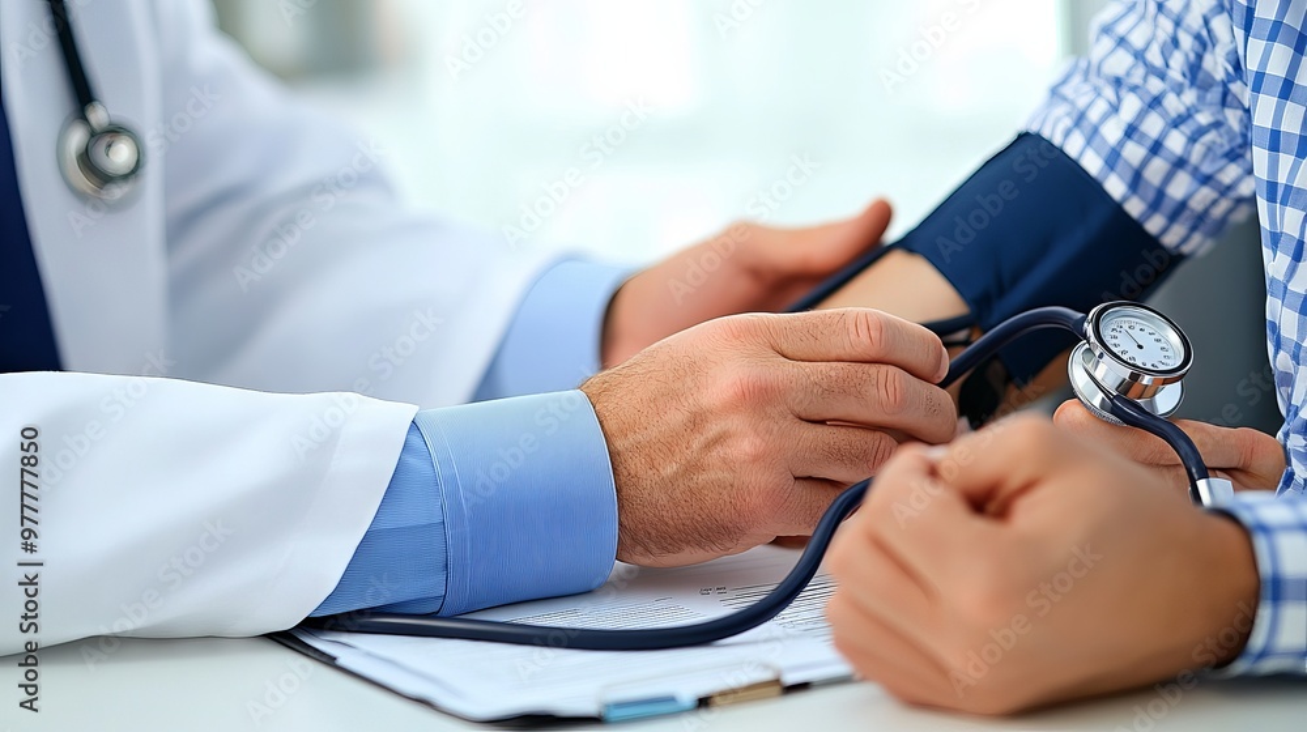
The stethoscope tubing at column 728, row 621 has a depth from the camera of 25 in.
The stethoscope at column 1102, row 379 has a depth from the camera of 27 in.
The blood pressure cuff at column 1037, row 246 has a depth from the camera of 37 in.
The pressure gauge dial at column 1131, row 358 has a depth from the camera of 27 in.
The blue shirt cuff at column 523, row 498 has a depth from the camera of 28 in.
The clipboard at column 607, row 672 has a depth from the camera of 24 in.
